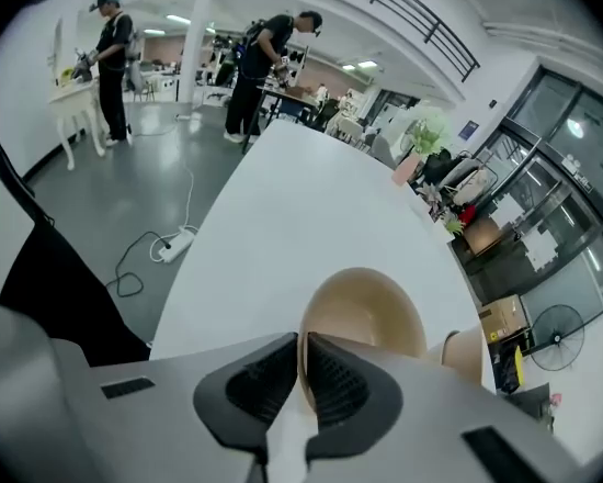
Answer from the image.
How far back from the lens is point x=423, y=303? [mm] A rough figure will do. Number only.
245
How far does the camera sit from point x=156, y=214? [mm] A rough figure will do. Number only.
1024
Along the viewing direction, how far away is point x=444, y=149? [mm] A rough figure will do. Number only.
1951
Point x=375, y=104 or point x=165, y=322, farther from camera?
point x=375, y=104
